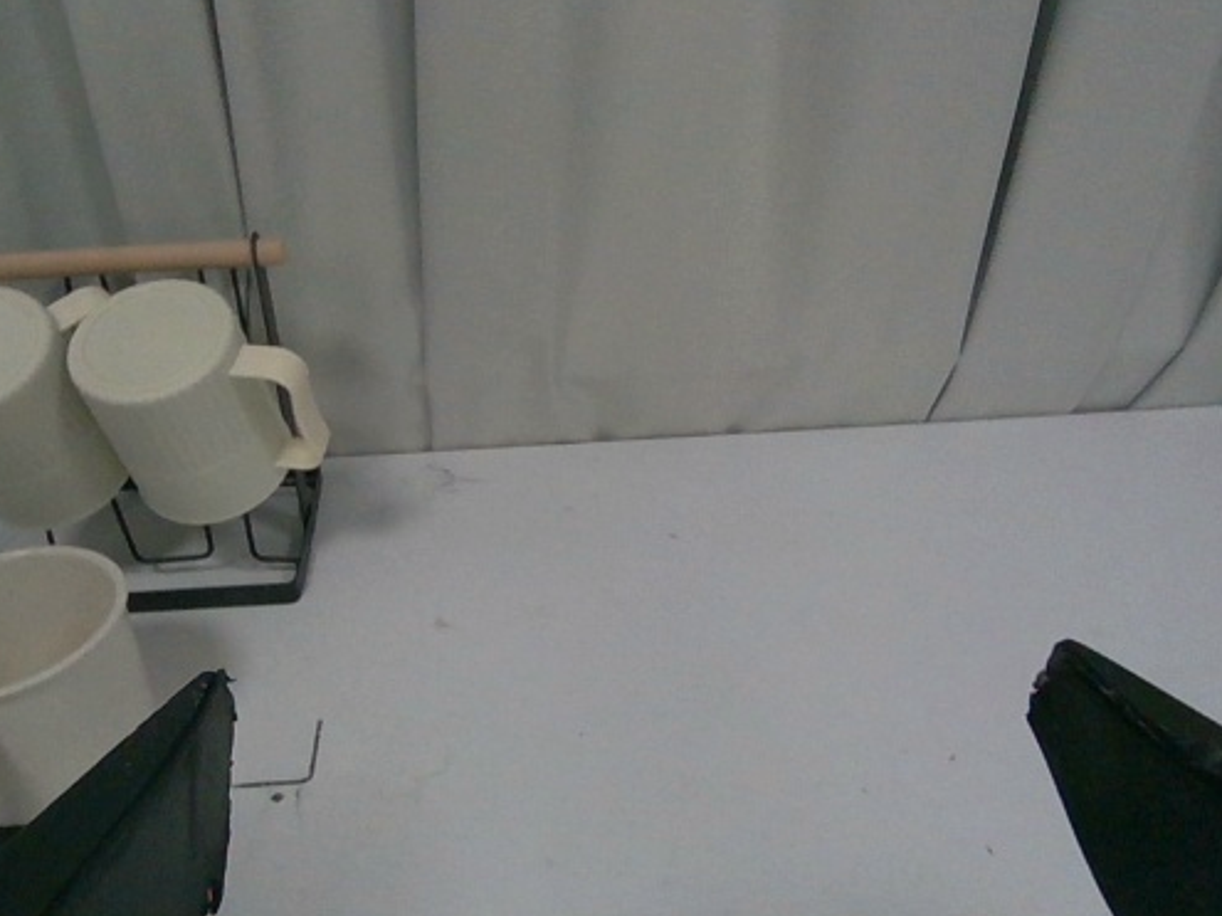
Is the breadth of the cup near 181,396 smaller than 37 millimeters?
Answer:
No
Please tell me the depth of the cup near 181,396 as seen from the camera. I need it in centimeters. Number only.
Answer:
41.5
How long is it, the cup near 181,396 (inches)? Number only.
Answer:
4.5
